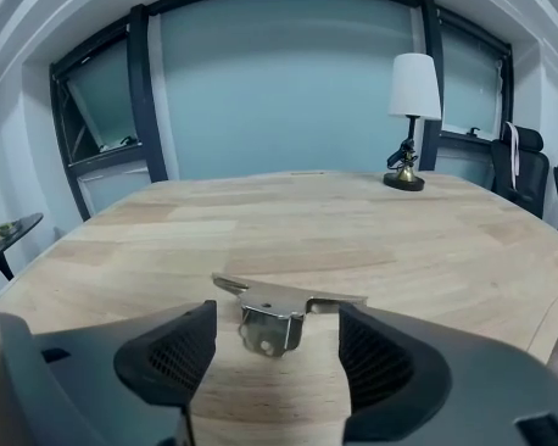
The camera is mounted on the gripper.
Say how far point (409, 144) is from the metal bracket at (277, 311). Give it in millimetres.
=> 565 millimetres
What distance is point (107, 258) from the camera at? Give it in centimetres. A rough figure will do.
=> Approximately 25 centimetres.
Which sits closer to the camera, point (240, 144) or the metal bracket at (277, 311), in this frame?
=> Closer: the metal bracket at (277, 311)
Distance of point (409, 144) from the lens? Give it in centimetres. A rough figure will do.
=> About 44 centimetres from the camera.
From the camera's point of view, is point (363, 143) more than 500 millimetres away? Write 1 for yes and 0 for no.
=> 1
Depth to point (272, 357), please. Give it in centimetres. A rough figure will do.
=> 13 centimetres, roughly.
